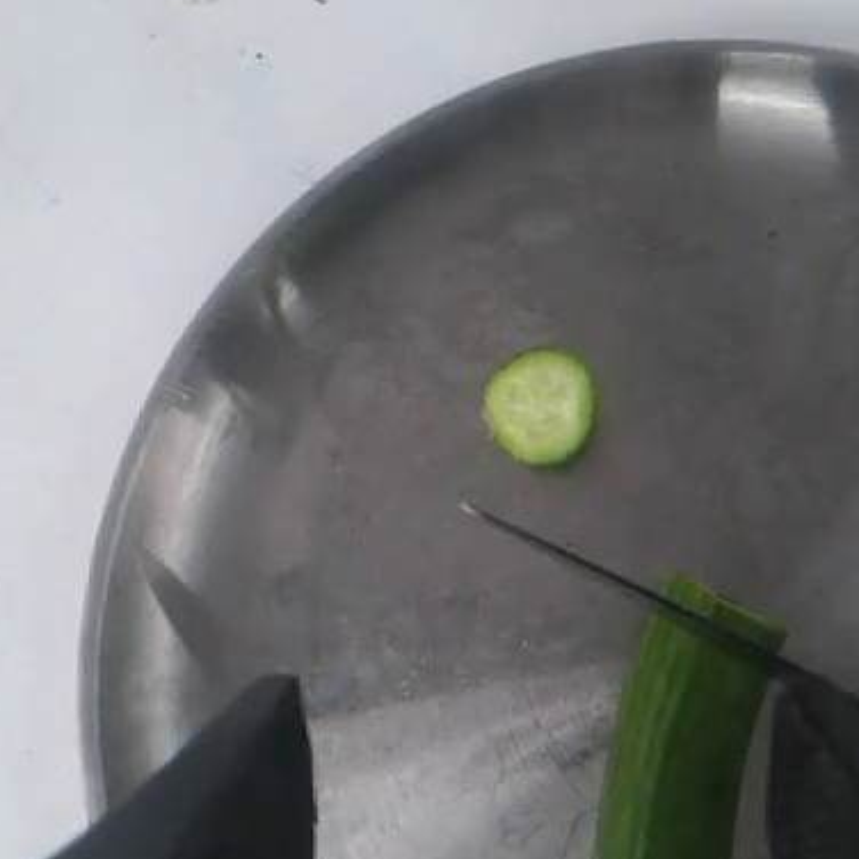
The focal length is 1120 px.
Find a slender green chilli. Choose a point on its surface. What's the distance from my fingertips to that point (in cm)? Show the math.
Where the fingertips would meet: pixel (542, 759), depth ≈ 12.0 cm
Slender green chilli: pixel (672, 855), depth ≈ 19.6 cm
Ahead = object depth − fingertip depth = 19.6 − 12.0 = 7.6 cm
Right of the fingertips ≈ 2.4 cm
Down from the fingertips ≈ 3.7 cm
Straight-line distance = √(ahead² + right² + down²) = √(7.6² + 2.4² + 3.7²) = 8.8 cm
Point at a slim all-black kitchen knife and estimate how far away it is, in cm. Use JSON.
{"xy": [576, 560], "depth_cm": 23.2}
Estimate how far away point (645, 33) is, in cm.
27.0
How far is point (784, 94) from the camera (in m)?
0.25
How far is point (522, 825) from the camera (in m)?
0.22
